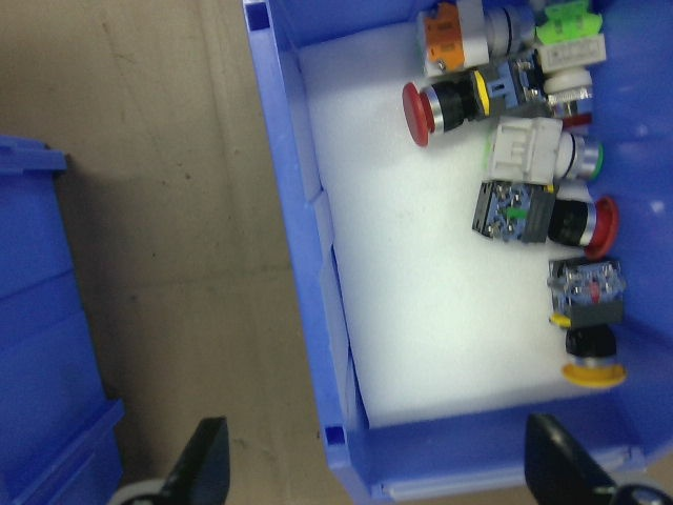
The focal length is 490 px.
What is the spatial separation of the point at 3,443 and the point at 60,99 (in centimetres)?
22.9

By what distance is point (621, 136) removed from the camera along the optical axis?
10.85 inches

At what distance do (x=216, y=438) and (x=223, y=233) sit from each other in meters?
0.239

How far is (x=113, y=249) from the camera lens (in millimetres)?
361

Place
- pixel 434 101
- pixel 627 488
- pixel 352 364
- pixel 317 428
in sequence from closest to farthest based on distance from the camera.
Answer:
pixel 627 488 < pixel 434 101 < pixel 352 364 < pixel 317 428

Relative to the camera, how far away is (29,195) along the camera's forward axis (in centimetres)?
32.0

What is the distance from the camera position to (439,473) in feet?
0.953

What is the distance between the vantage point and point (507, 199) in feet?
0.974

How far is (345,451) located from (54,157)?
27.7 centimetres

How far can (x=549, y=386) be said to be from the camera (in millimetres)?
343

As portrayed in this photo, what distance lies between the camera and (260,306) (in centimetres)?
36.5

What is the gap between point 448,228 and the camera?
1.080ft

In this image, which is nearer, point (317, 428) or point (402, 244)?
point (402, 244)

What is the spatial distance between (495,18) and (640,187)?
0.125 m

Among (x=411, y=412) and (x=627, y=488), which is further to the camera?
(x=411, y=412)

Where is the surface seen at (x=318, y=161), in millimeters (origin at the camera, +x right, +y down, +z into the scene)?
(-15, -60, 325)

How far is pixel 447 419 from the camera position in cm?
34.7

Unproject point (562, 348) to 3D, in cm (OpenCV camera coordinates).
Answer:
(15.4, 6.7, 33.8)

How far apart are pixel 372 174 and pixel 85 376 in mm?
251

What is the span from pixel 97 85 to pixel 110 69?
15 millimetres

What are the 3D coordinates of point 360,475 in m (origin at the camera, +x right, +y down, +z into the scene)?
(0.010, 0.117, 0.254)

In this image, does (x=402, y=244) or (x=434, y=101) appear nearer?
(x=434, y=101)

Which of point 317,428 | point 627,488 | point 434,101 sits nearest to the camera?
point 627,488
